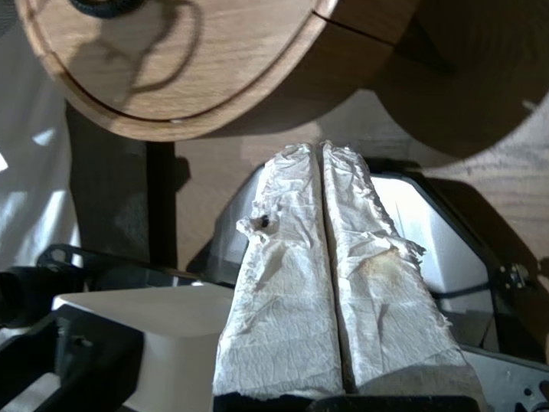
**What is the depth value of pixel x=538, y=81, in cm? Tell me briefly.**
That's 79.5 centimeters.

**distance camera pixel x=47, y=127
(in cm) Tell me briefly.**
Around 87.0 centimeters.

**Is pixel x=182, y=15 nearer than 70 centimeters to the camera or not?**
yes

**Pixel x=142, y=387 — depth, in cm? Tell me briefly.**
It's about 34.7 centimeters away.

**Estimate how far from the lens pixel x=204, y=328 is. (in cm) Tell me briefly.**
39.2 centimeters from the camera.

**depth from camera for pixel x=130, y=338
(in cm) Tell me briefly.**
It's about 34.5 centimeters away.

